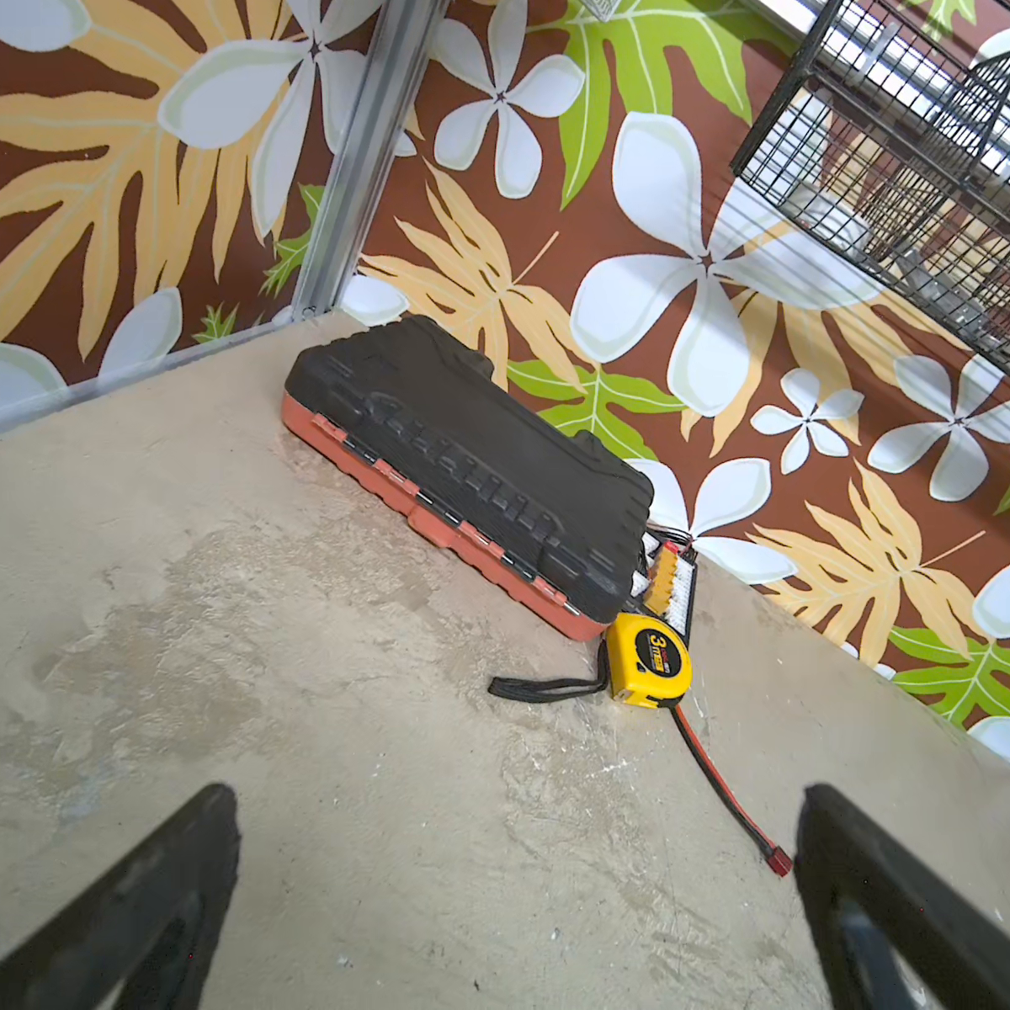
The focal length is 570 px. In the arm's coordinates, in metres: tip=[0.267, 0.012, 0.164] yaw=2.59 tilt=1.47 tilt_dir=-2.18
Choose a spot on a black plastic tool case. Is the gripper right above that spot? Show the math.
Black plastic tool case: at (400, 384)
Spot straight below the gripper: below the image
Error right in the image ≈ -0.036 m
Error up in the image ≈ 0.328 m
Image right, in the arm's axes = (cos(yaw), sin(yaw)) = (cos(2.59), sin(2.59)) = (-0.852, 0.524)
Image up, in the arm's axes = (-sin(yaw), cos(yaw)) = (-0.524, -0.852)
Move = error right × image right + error up × image up = -0.036 × (-0.852, 0.524) + 0.328 × (-0.524, -0.852) = (-0.141, -0.298) m
Goal = tip + move = (0.267, 0.012) + (-0.141, -0.298) = (0.126, -0.286) m
Length of the move = √((-0.141)² + (-0.298)²) = 0.330 m
Lined up (within 0.02 m)? 0.330 ≥ 0.02, so no
